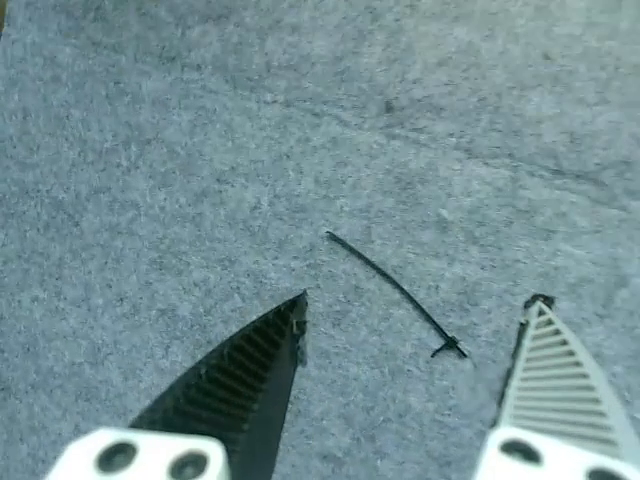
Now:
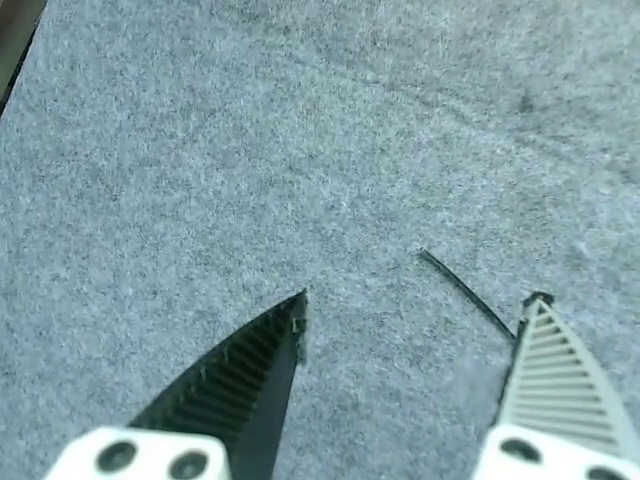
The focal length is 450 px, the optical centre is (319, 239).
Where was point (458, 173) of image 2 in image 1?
[347, 167]
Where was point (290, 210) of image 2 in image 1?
[223, 214]
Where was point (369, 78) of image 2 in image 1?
[269, 99]
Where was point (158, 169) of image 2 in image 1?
[110, 195]
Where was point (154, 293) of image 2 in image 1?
[121, 300]
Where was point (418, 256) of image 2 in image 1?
[327, 238]
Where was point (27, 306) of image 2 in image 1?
[13, 327]
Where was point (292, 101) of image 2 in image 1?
[211, 125]
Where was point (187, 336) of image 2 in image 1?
[153, 332]
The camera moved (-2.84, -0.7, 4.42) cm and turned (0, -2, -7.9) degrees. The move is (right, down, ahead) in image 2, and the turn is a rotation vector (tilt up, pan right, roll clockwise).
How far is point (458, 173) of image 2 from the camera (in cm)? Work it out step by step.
In image 1: (347, 167)
Lens distortion: small
Corrected for the turn = (347, 167) rotated by (0, 2, 7.9) degrees = (372, 172)
Shift in x = 372 - 458 = -86 px
Pixels from centre = 372 - 319 = 53 px
Depth = (focal length * move right - pixels from centre * move ahead) / shift = (450 * (-2.84) - 53 * 4.42) / (-86) = (-1278 - 234.26) / (-86) = -1512.26 / (-86) = 17.6 cm
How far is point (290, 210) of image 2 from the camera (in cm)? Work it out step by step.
In image 1: (223, 214)
Lens distortion: small
Corrected for the turn = (223, 214) rotated by (0, 2, 7.9) degrees = (244, 202)
Shift in x = 244 - 290 = -46 px
Pixels from centre = 244 - 319 = -75 px
Depth = (focal length * move right - pixels from centre * move ahead) / shift = (450 * (-2.84) - (-75) * 4.42) / (-46) = (-1278 - (-331.5)) / (-46) = -946.5 / (-46) = 20.6 cm
